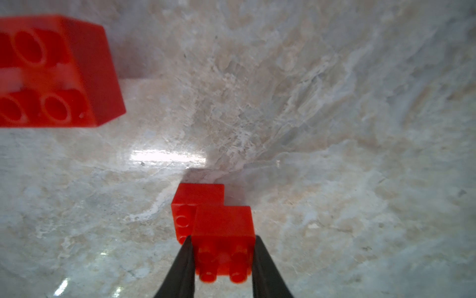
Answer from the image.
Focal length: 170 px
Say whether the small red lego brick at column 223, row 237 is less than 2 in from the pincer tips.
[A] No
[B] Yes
[B] Yes
